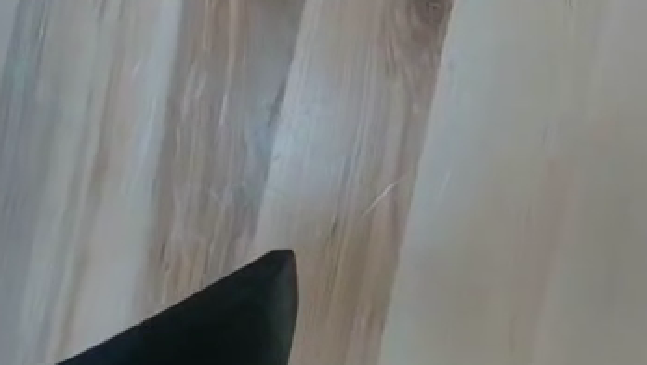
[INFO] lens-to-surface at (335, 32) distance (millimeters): 181
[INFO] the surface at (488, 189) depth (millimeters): 173
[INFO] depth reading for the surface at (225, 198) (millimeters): 189
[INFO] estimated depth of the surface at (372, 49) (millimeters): 179
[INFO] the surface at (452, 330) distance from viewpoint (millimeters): 175
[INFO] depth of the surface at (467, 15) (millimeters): 173
